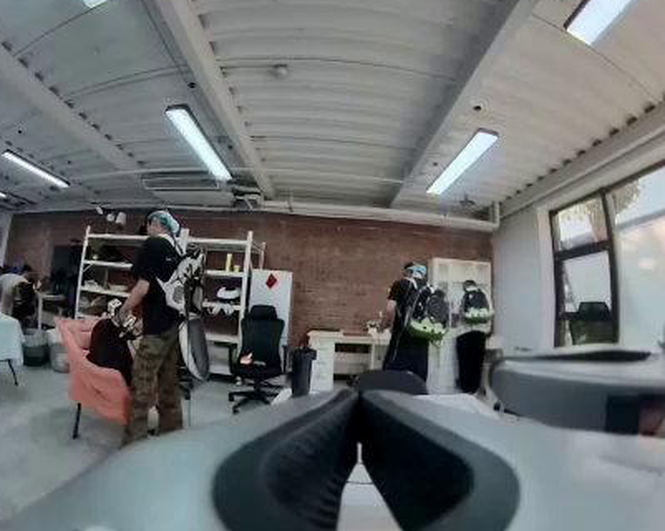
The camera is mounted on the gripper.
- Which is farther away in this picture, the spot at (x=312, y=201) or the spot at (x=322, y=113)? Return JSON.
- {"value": "spot at (x=312, y=201)"}
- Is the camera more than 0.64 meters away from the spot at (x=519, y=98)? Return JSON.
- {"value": true}
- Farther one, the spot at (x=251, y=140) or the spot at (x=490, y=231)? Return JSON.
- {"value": "spot at (x=490, y=231)"}
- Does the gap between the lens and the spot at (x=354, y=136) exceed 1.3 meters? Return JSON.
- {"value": true}
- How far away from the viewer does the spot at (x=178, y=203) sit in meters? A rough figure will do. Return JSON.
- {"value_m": 3.8}
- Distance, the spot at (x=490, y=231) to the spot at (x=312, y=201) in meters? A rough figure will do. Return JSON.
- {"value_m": 3.2}
